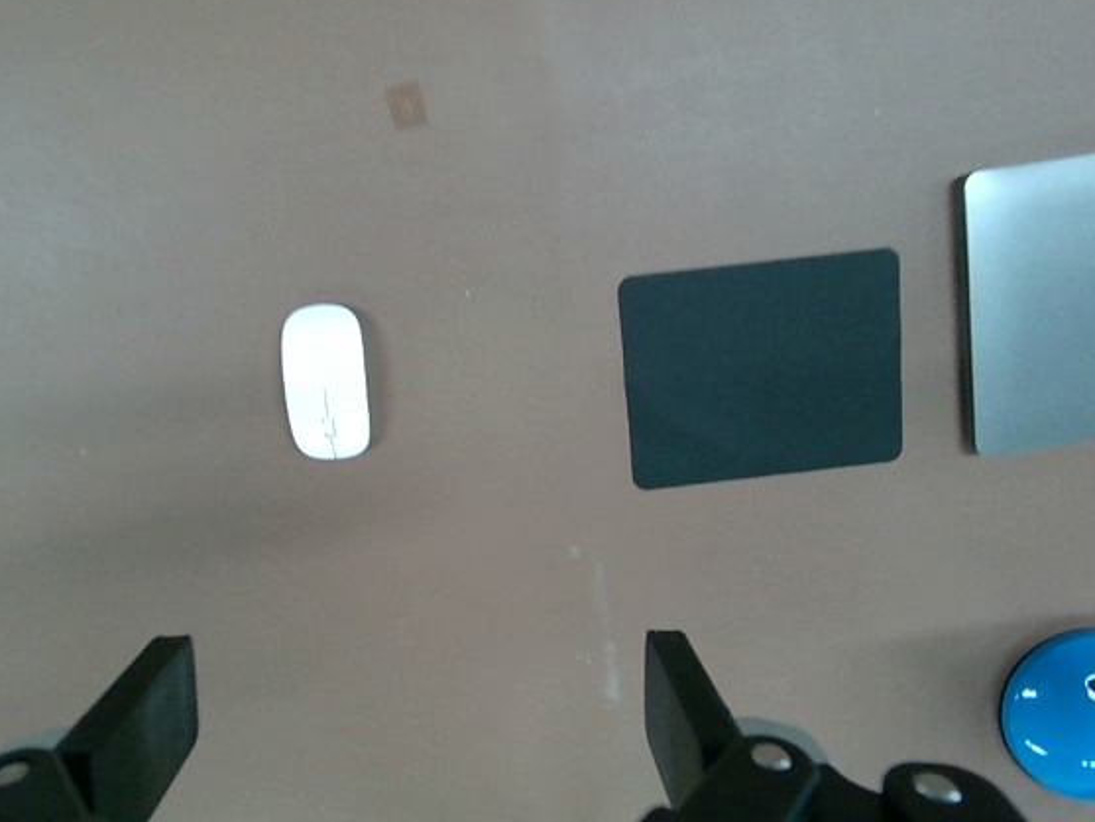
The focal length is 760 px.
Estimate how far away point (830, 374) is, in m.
0.56
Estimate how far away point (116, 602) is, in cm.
58.5
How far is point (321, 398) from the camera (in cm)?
55.0
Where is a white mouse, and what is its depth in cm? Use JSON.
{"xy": [323, 351], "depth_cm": 54.4}
